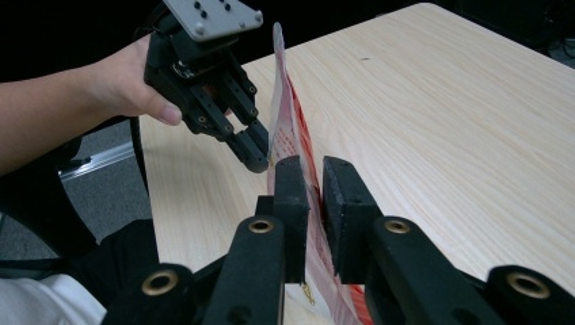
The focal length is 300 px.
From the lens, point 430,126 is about 379 millimetres away.
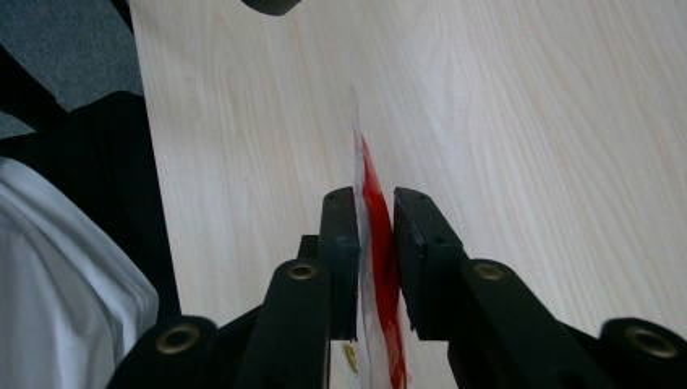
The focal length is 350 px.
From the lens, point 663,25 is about 320 millimetres away.
